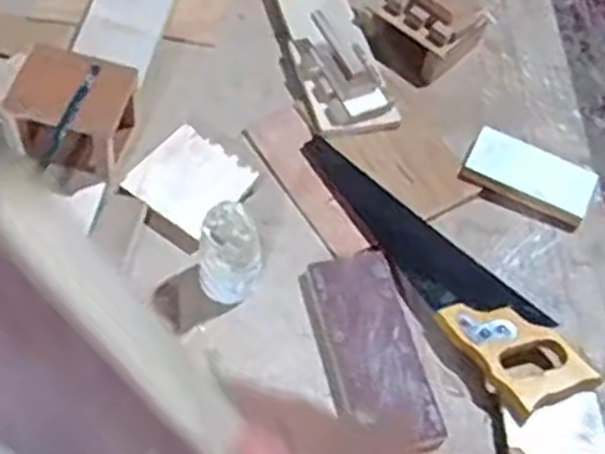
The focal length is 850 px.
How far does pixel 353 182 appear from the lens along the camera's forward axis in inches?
39.08

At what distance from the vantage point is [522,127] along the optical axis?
41.83 inches

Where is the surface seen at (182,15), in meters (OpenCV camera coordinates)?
(-0.162, -0.286, 1.147)

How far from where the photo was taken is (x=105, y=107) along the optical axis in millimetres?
894

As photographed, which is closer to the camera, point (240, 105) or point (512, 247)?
point (512, 247)

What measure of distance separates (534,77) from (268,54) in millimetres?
357

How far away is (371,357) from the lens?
854mm

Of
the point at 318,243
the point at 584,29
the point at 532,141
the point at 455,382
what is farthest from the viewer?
the point at 584,29

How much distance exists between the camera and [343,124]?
3.332 ft

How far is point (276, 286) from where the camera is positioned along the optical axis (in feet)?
2.966

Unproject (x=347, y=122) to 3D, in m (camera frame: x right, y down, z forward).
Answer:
(0.054, -0.125, 1.015)

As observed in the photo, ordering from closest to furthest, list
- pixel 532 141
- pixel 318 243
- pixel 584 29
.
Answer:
pixel 318 243 → pixel 532 141 → pixel 584 29

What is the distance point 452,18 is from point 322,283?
1.350 feet

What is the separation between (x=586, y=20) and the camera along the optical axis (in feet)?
6.961

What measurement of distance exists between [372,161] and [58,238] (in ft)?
2.718

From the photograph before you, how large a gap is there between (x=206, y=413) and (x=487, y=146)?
2.894 feet

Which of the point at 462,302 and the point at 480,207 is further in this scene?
the point at 480,207

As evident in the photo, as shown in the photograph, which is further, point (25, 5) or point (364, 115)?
point (25, 5)

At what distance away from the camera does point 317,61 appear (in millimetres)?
1059

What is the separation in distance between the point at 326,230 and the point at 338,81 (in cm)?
19.1

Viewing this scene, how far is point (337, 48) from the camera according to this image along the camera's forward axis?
1.034 m

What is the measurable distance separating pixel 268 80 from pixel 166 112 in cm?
13.8

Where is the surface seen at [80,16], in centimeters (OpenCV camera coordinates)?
(-28.9, -27.4, 110.4)
